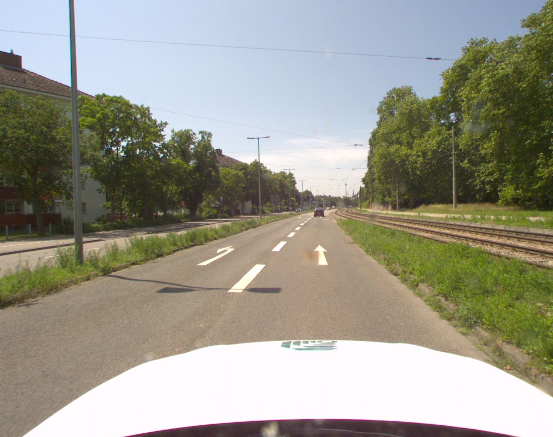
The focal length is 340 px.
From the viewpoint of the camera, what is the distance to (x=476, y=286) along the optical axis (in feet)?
16.2

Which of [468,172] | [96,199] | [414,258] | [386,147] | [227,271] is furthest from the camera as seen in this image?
[386,147]

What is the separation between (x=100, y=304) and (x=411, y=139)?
5779cm

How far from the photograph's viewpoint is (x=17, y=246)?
1841cm

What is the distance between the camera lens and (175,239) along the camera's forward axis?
13526 millimetres

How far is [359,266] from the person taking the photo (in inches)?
353

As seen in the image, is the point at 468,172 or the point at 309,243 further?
the point at 468,172

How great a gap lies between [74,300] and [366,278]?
18.2 feet

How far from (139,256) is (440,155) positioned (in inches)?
1904

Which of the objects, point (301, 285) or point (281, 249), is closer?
point (301, 285)

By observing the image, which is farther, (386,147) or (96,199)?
(386,147)

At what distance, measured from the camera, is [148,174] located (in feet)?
131

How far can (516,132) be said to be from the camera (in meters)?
30.5

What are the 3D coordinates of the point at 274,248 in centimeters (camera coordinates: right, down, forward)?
(-1, 113, 1358)

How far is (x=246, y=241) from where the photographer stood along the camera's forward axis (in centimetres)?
1614

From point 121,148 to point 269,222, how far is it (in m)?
17.1

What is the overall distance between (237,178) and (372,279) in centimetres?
5868

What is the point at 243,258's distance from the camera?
10898 millimetres

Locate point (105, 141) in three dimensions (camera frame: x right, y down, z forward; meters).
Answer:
(-16.37, -7.41, 34.81)

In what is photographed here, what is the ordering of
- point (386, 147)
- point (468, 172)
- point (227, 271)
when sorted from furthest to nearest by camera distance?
1. point (386, 147)
2. point (468, 172)
3. point (227, 271)

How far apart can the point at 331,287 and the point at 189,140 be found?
48.6 metres

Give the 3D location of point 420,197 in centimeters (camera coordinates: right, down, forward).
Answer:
(2870, -405, 6597)

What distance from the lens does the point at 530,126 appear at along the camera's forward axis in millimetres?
33200
